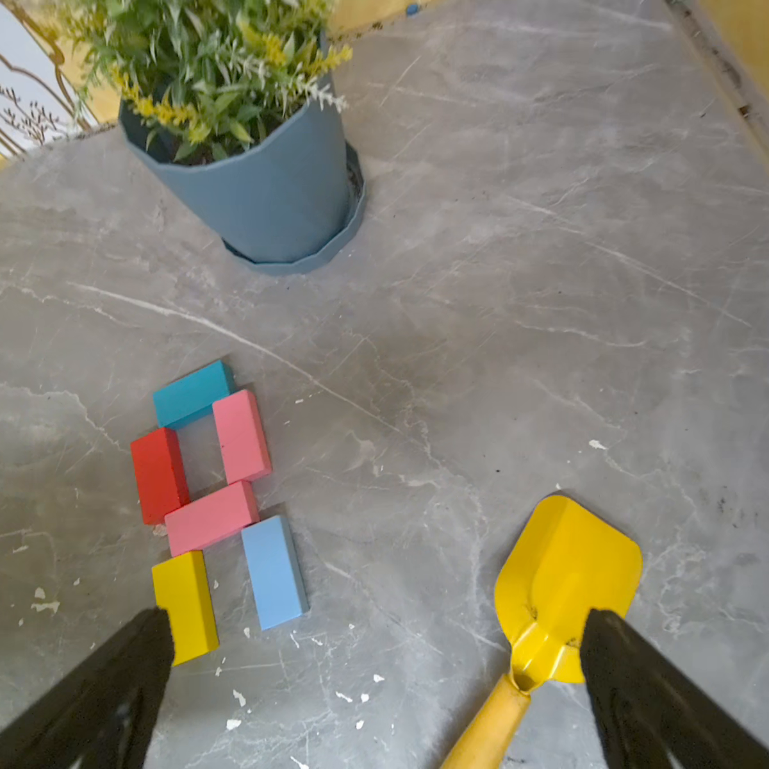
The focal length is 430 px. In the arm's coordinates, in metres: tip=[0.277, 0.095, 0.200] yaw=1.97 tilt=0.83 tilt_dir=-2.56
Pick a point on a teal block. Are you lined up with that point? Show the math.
Teal block: at (193, 393)
Spot straight below the gripper: (427, 582)
Gap right in the image ~ -0.172 m
Gap up in the image ~ 0.122 m
Image right, in the arm's axes = (cos(yaw), sin(yaw)) = (cos(1.97), sin(1.97)) = (-0.389, 0.921)
Image up, in the arm's axes = (-sin(yaw), cos(yaw)) = (-0.921, -0.389)
Move = gap right * image right + gap up * image up = -0.172 * (-0.389, 0.921) + 0.122 * (-0.921, -0.389) = (-0.045, -0.206) m
New position = tip + move = (0.277, 0.095) + (-0.045, -0.206) = (0.232, -0.111) m
Length of the move = sqrt((-0.045)**2 + (-0.206)**2) = 0.211 m
Lined up (within 0.02 m)? 0.211 >= 0.02, so no
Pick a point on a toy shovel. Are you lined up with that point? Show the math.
Toy shovel: at (567, 573)
Spot straight below the gripper: (427, 582)
Gap right in the image ~ 0.081 m
Gap up in the image ~ 0.007 m
Image right, in the arm's axes = (cos(yaw), sin(yaw)) = (cos(1.97), sin(1.97)) = (-0.389, 0.921)
Image up, in the arm's axes = (-sin(yaw), cos(yaw)) = (-0.921, -0.389)
Move = gap right * image right + gap up * image up = 0.081 * (-0.389, 0.921) + 0.007 * (-0.921, -0.389) = (-0.038, 0.072) m
New position = tip + move = (0.277, 0.095) + (-0.038, 0.072) = (0.239, 0.167) m
Length of the move = sqrt((-0.038)**2 + 0.072**2) = 0.081 m
Lined up (within 0.02 m)? 0.081 >= 0.02, so no
